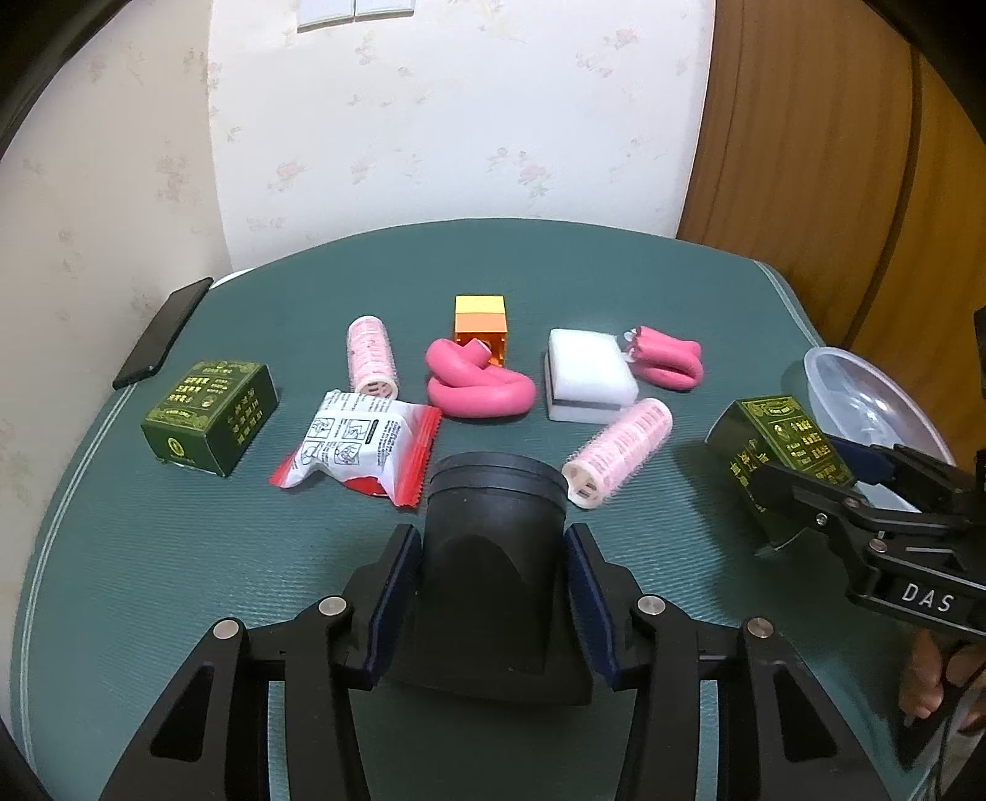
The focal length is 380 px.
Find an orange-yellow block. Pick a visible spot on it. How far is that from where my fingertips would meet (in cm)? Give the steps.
Where the fingertips would meet: at (494, 530), depth ≈ 13.1 cm
Orange-yellow block: at (480, 315), depth ≈ 23.3 cm
Forward = object depth - fingertip depth = 23.3 - 13.1 = 10.2 cm
Right of the fingertips ≈ -0.9 cm
Down from the fingertips ≈ -10.7 cm
Distance = sqrt(forward^2 + right^2 + down^2) = sqrt(10.2^2 + (-0.9)^2 + (-10.7)^2) = 14.8 cm
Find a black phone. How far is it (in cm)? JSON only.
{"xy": [183, 299], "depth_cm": 30.7}
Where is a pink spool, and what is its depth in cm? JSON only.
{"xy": [597, 471], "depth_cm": 15.6}
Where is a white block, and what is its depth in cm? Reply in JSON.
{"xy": [590, 385], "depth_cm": 19.9}
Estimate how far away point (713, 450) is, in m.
0.161
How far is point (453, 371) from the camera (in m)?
0.202
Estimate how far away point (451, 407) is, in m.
0.202
